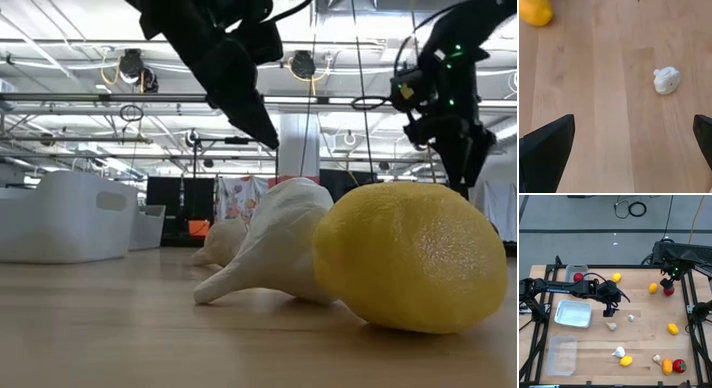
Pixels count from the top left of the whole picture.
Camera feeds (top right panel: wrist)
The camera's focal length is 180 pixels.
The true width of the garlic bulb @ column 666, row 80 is 3 cm.
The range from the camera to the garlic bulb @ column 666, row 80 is 23 cm.
